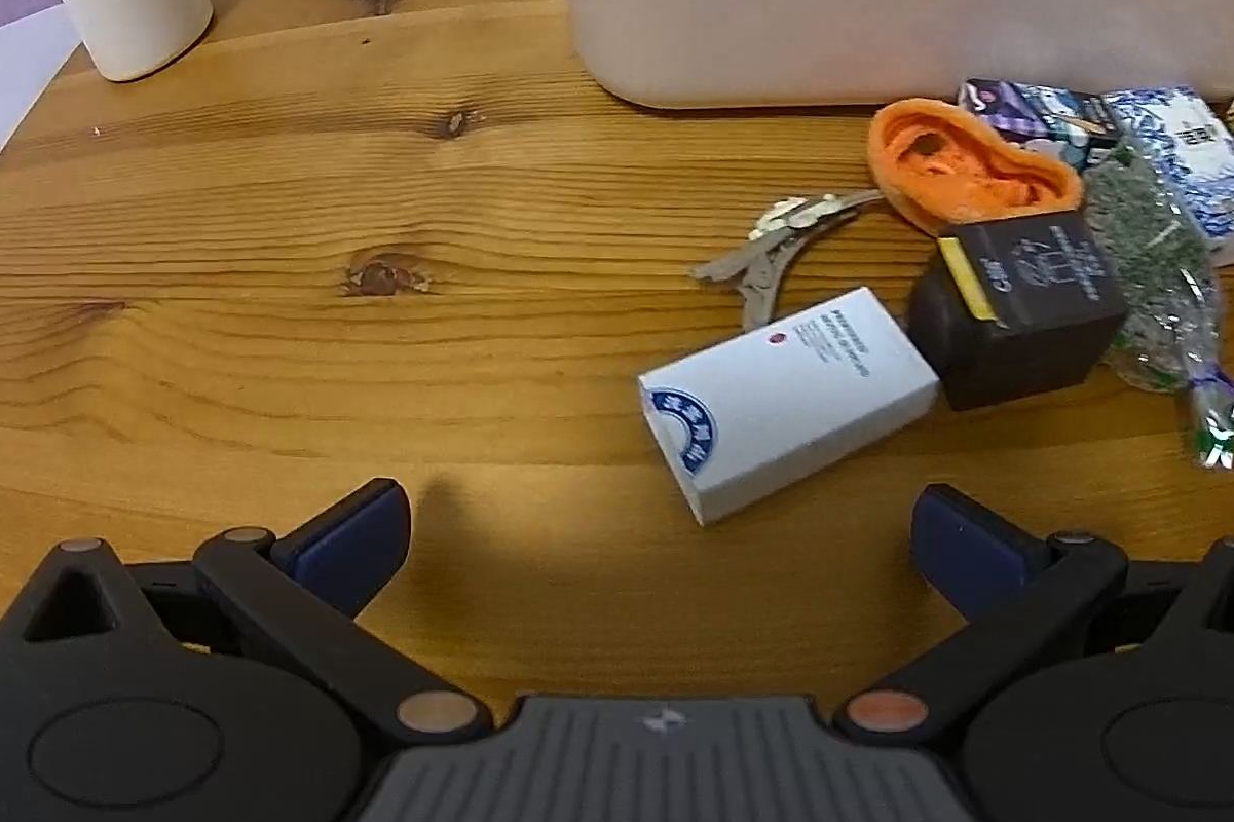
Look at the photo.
Is the white box at pixel (779,402) to the left or right of the black box at pixel (1019,304) in the image?
Answer: left
Estimate the width of the white box at pixel (779,402): is it above 2 cm? Write 1 for yes and 0 for no.
Answer: 1
